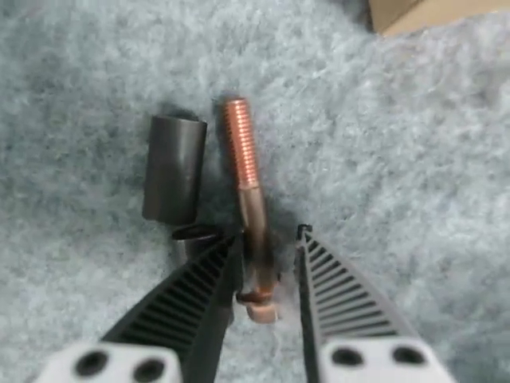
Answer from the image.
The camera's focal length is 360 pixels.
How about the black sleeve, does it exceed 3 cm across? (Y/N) N.
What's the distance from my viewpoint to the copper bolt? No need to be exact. 12 cm.
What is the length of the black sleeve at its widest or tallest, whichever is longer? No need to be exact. 3 cm.
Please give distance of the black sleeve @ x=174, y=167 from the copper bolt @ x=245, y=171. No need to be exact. 2 cm.
